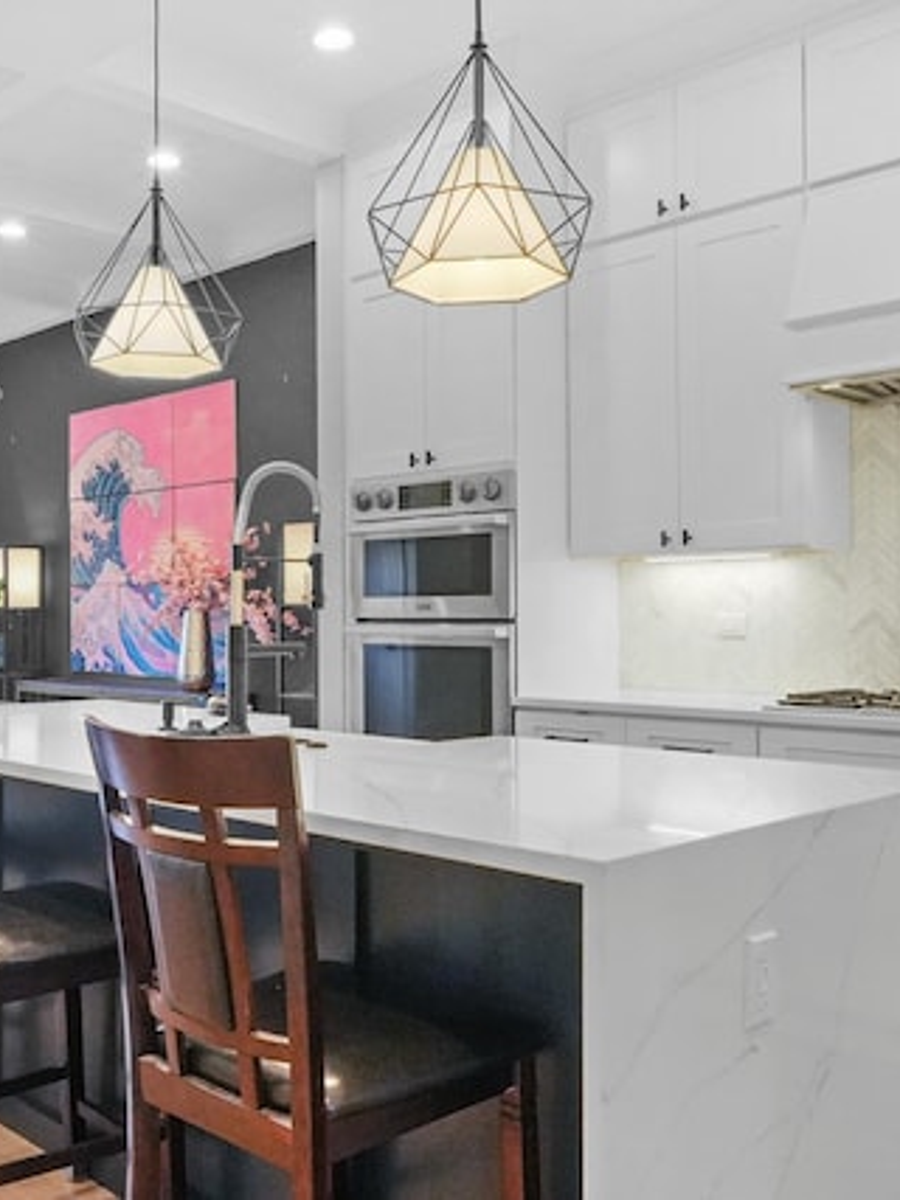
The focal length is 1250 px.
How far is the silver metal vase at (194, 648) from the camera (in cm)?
264.5
